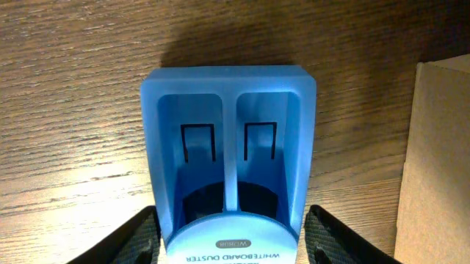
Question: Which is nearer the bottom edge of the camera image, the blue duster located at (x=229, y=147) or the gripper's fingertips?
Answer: the gripper's fingertips

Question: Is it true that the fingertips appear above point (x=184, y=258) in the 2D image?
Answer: yes

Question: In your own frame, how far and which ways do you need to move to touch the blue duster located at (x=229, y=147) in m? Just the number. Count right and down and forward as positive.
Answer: (0.00, -0.04, -0.01)

